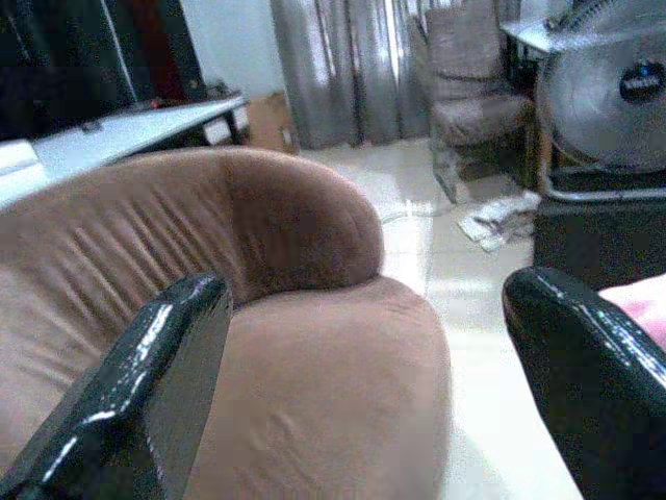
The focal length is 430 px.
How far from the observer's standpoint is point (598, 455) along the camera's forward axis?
71mm

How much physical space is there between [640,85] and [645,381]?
4.011 ft

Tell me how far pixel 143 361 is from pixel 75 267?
79.0 centimetres

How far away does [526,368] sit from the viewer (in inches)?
3.66

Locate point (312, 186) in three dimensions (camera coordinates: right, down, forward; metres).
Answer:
(-0.048, -0.132, 0.889)

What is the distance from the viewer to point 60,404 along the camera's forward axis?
0.199ft

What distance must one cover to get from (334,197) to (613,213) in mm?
751

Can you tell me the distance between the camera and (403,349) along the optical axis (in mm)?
733

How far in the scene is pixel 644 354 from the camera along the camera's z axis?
6.4cm

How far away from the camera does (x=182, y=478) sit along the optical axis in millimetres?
76

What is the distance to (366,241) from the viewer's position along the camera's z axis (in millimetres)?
904

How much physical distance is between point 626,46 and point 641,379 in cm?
126.2

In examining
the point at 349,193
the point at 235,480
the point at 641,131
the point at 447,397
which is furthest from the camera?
the point at 641,131

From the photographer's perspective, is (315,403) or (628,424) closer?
(628,424)

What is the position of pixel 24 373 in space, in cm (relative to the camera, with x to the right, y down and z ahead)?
(-43.3, 17.0, 59.2)

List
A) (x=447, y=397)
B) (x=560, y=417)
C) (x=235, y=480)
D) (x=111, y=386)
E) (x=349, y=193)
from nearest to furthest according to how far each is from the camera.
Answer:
(x=111, y=386) → (x=560, y=417) → (x=235, y=480) → (x=447, y=397) → (x=349, y=193)

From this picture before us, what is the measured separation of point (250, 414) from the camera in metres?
0.65

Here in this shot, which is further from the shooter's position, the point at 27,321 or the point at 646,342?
the point at 27,321

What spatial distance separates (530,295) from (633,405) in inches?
1.20

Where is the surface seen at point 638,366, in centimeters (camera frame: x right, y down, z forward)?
(4.5, 1.7, 6.3)

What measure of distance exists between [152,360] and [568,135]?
4.239 ft

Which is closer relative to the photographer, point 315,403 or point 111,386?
point 111,386

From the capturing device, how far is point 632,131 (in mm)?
1061
